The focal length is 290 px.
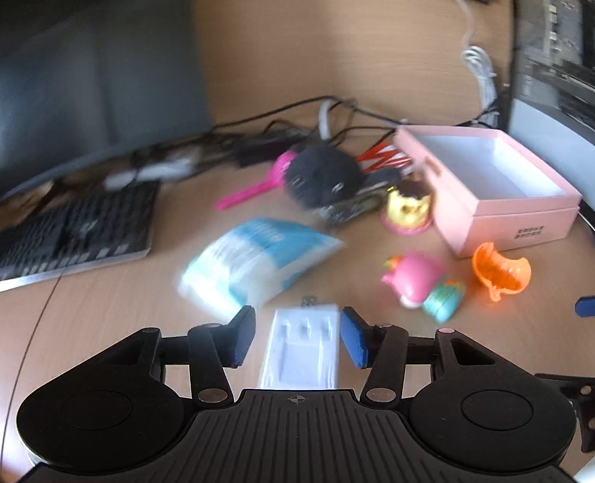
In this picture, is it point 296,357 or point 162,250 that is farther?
point 162,250

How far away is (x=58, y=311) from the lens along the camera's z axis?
23.8cm

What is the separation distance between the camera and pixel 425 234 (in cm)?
28.4

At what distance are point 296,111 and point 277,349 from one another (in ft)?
1.306

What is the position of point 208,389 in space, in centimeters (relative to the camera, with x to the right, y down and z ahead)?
(-2.3, 3.7, 6.3)

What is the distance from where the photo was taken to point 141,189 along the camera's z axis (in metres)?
0.337

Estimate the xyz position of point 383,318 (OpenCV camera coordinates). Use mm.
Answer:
(69, 62, 216)

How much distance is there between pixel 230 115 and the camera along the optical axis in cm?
44.8

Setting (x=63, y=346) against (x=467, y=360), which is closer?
(x=467, y=360)

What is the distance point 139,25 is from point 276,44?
219 mm

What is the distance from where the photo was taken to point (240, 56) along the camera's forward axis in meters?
0.384

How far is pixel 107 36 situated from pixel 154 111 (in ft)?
0.452

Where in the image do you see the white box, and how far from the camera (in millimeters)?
[301, 350], 181 millimeters

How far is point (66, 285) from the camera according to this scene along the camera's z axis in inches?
10.59

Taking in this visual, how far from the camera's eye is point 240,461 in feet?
0.135

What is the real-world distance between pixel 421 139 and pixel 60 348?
514 mm

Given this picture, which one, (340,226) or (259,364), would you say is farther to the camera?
(340,226)

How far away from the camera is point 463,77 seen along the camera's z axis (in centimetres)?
40.7
